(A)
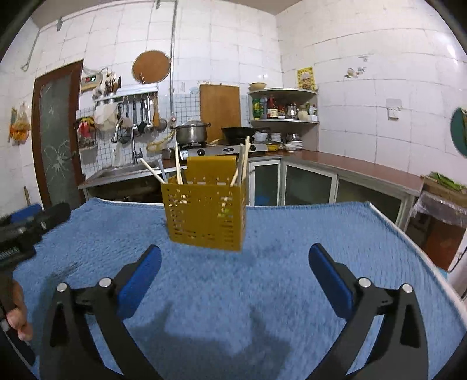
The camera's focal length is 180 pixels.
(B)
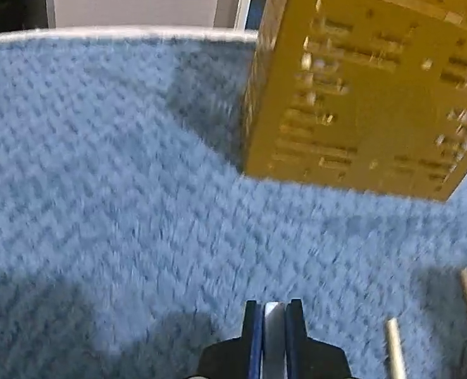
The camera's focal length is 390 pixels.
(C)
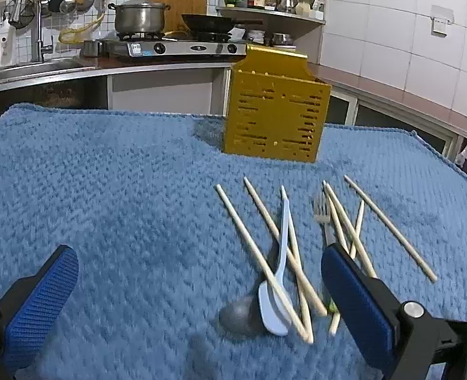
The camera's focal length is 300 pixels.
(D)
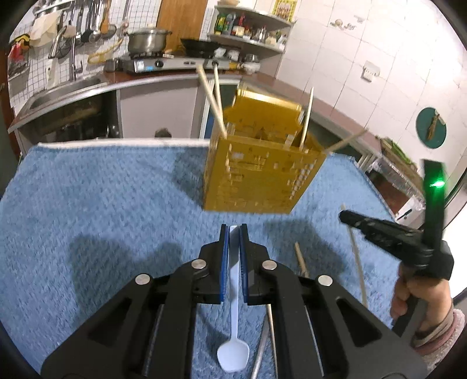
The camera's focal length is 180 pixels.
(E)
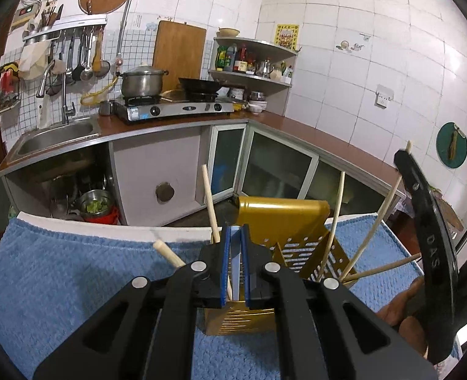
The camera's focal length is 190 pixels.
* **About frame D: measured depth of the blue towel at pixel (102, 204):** 22 cm
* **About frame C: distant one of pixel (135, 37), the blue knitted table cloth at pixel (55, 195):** Pixel (135, 37)
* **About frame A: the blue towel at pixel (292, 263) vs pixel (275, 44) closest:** The blue towel at pixel (292, 263)
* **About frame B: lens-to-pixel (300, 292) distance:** 19 cm
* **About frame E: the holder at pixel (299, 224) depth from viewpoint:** 19 cm
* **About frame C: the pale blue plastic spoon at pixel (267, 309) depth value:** 21 cm
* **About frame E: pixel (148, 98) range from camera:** 87 cm
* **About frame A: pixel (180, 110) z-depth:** 149 cm
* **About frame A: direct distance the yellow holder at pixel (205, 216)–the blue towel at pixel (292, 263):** 17 cm
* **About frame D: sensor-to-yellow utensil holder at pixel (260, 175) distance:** 23 cm
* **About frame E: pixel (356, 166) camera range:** 83 cm
